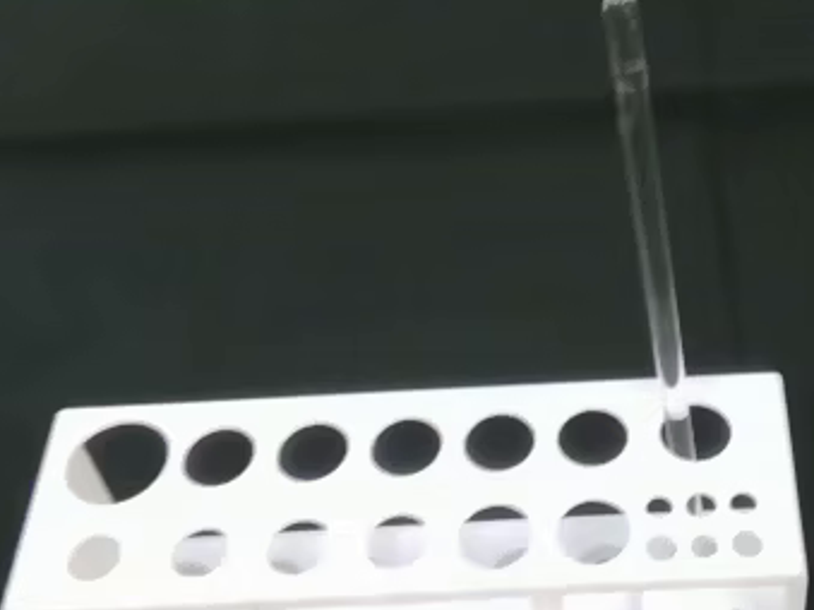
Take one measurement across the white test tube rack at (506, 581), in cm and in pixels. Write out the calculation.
Physical size ≈ 22.7 cm
Opposite edges: (10, 581), (805, 581)
Size in pixels = 805 - 10 = 795 px
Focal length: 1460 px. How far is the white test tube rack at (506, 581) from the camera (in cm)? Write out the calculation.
Distance from the camera = focal length * physical size / size in pixels = 1460 * 22.7 / 795 = 41.7 cm
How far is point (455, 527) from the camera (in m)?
0.43
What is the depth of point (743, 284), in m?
0.60
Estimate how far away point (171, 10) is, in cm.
73.9
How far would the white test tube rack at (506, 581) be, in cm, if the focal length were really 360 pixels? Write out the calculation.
Distance from the camera = focal length * physical size / size in pixels = 360 * 22.7 / 795 = 10.3 cm
